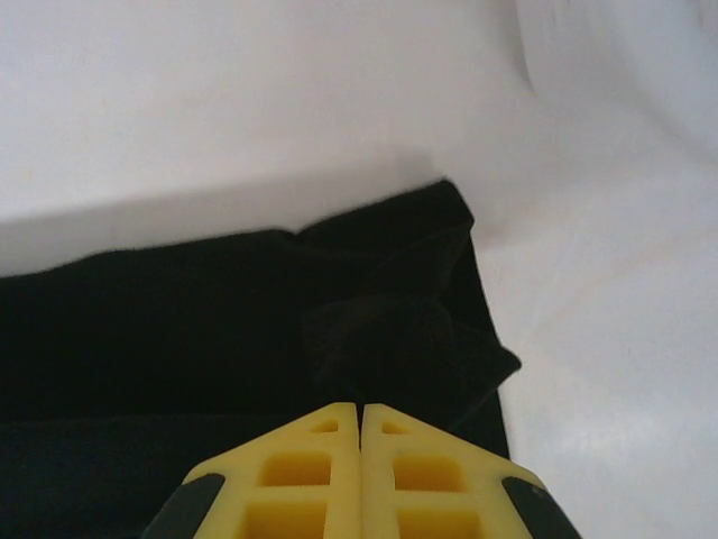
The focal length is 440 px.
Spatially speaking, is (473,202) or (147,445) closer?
(147,445)

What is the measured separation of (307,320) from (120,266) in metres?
0.072

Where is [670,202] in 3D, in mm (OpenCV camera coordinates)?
(123, -26, 171)

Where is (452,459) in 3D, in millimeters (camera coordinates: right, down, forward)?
(15, 30, 70)

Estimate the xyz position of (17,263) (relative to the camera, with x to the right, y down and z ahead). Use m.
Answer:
(-0.126, -0.002, 0.162)

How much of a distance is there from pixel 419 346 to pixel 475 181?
2.82 inches

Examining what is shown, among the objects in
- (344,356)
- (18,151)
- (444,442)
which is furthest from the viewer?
(18,151)

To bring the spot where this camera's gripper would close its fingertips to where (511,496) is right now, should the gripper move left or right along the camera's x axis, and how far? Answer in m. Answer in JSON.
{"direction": "right", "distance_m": 0.019}

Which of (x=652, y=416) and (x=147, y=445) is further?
(x=652, y=416)

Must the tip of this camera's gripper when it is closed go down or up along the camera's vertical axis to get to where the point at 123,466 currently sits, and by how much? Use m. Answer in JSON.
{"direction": "down", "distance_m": 0.031}

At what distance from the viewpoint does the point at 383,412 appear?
0.281 ft

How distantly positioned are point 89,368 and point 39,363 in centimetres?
1.7

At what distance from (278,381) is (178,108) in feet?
0.346

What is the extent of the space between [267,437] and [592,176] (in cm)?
15.6

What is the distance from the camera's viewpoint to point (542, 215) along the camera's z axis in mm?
169

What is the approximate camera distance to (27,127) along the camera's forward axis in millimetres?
159

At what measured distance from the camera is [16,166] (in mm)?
160

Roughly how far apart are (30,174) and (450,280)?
0.158m

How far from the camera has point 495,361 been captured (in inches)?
5.37

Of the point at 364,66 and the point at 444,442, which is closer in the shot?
the point at 444,442

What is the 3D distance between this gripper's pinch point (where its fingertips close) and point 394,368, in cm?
3.6

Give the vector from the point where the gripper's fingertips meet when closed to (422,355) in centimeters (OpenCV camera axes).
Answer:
(1.8, -0.8, 3.7)

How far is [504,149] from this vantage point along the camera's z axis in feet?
0.547

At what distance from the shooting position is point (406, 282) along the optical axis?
0.149 m

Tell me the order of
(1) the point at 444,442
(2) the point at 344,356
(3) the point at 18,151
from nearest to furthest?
(1) the point at 444,442
(2) the point at 344,356
(3) the point at 18,151

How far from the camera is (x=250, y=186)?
0.164 meters

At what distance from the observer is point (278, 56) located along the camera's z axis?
0.161m
